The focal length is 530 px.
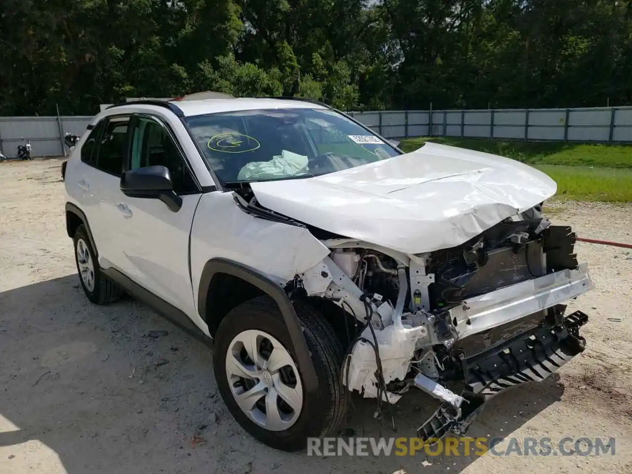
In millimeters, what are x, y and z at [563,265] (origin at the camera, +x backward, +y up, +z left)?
(-3438, -186, -1591)

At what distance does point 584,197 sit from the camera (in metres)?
10.1

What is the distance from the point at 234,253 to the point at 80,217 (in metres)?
2.80

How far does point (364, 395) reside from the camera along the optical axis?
8.76ft

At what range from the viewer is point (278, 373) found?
2.95 meters

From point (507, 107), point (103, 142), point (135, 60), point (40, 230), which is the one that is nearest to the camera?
point (103, 142)

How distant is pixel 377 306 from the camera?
8.52ft

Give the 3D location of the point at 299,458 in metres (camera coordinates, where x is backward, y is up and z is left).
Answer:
(-3.00, -1.25, 0.09)

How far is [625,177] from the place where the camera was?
13.8m

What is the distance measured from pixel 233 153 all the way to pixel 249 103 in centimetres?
83

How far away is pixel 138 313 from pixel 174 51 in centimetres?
3232

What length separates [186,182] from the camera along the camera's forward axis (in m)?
3.53

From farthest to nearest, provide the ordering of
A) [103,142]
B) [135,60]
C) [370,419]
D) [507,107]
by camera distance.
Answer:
[507,107], [135,60], [103,142], [370,419]

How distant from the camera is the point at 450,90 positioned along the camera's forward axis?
43.3 metres

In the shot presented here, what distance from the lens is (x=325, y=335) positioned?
9.04 feet

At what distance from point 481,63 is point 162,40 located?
24.7 m

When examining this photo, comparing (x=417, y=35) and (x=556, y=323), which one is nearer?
(x=556, y=323)

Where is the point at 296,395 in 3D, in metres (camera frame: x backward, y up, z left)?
(-2.85, -0.85, 0.10)

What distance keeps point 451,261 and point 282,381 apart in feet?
3.72

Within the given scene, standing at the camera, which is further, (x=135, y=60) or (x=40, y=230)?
(x=135, y=60)

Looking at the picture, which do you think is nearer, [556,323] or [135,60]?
[556,323]

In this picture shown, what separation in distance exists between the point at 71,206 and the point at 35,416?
2.41 metres

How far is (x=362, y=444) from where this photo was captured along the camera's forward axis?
10.1 feet
